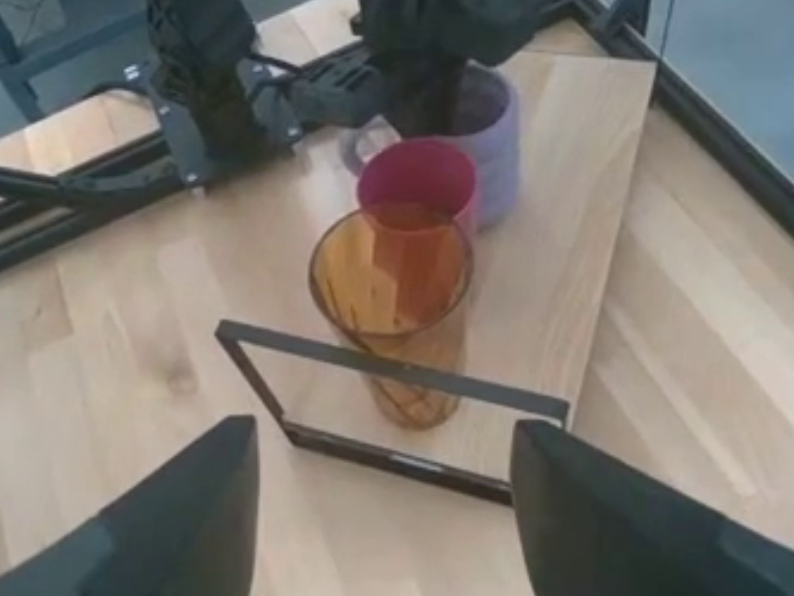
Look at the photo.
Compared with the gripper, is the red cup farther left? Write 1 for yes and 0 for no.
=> 0
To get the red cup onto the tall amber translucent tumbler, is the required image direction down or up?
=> down
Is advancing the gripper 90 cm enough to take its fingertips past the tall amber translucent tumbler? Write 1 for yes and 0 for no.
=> 1
